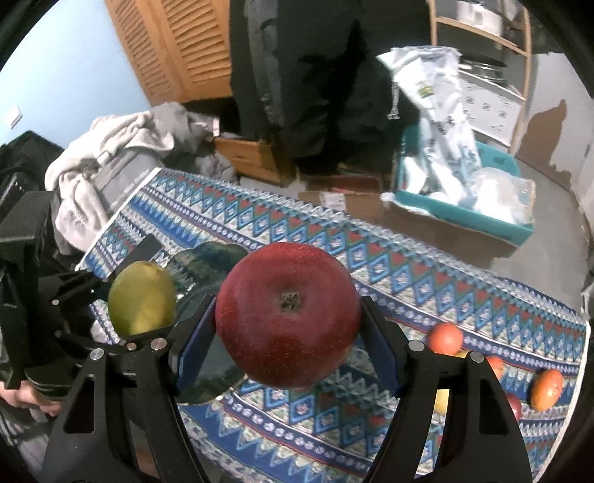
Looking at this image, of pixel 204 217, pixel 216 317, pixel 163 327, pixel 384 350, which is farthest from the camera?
pixel 204 217

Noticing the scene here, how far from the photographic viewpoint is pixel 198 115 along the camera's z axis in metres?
0.859

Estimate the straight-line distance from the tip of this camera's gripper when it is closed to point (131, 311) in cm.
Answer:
11.6

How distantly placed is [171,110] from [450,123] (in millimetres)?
904

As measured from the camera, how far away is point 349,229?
0.316m

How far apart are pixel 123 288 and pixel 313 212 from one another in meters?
0.293

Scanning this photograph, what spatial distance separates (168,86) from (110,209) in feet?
2.054

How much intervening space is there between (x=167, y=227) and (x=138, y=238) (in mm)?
87

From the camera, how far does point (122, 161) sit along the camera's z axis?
49.0cm

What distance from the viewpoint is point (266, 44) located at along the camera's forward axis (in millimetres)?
370

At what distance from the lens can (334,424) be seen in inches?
7.80

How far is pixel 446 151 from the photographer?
359 millimetres

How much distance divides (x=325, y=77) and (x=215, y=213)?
36.3 centimetres

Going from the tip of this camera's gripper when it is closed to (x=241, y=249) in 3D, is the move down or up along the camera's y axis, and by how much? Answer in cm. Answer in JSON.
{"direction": "up", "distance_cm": 2.4}

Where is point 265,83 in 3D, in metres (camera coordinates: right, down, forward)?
(-0.054, -0.386, 0.468)

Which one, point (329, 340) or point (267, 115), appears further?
point (267, 115)

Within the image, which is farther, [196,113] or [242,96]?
[196,113]

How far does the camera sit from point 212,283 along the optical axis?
33.8cm

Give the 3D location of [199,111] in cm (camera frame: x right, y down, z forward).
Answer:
(-39.7, -58.5, 87.2)

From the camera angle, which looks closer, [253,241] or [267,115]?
[253,241]

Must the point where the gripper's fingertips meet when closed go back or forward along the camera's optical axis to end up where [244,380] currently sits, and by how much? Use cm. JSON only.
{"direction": "forward", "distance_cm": 10.1}

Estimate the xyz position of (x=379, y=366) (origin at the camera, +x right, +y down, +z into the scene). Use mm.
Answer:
(35, 48, 73)

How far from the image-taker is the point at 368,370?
0.230 meters

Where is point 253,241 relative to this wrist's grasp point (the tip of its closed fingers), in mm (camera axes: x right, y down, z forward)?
(-57, -35, 247)

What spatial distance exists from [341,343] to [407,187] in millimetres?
455

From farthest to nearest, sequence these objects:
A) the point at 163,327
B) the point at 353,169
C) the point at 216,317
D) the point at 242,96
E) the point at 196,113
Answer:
the point at 196,113 > the point at 353,169 > the point at 242,96 > the point at 163,327 > the point at 216,317

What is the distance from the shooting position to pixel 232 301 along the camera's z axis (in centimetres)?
8.6
